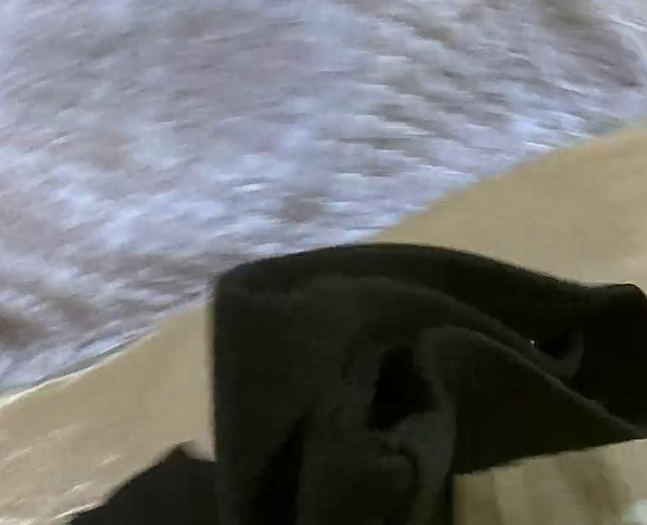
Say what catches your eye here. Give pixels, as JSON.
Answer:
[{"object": "pants", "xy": [395, 380]}]

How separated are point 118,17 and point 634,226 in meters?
0.531

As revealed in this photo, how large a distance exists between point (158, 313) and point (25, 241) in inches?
8.16

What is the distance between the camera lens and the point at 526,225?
0.360 m

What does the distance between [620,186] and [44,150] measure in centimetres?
61.1

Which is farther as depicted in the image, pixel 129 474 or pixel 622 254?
pixel 129 474

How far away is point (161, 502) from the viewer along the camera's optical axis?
257 mm

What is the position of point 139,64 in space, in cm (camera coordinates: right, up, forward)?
(-19.9, 23.0, 49.2)

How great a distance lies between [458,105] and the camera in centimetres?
50.8

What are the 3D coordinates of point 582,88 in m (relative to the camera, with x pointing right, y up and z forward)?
(0.292, 0.215, 0.488)

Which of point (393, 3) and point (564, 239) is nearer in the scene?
point (564, 239)

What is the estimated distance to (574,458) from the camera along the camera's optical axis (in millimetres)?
200

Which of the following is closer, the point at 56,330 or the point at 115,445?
the point at 115,445

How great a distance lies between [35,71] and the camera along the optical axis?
1.603 feet

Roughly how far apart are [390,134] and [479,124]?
0.102 metres

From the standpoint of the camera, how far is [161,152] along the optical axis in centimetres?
53.3

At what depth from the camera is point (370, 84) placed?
0.480 m

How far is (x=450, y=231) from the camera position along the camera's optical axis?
1.298ft
